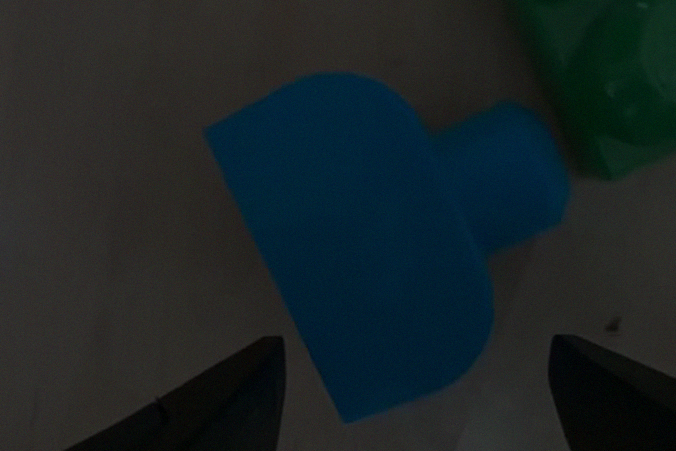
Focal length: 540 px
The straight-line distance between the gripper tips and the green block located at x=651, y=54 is 67 mm.
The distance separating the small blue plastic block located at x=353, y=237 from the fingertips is 30 mm.
